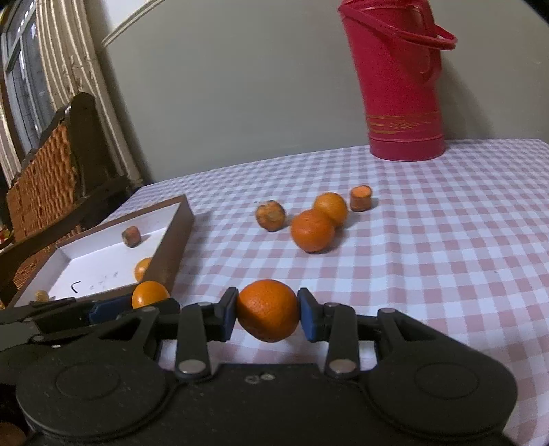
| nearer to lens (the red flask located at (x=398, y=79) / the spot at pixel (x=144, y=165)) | red flask located at (x=398, y=79) |
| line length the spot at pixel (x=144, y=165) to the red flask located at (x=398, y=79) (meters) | 0.770 |
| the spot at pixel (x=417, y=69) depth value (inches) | 11.2 |
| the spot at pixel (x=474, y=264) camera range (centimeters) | 16.4 |
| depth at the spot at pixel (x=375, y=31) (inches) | 10.6 |
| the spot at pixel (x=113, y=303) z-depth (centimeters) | 16.5 |
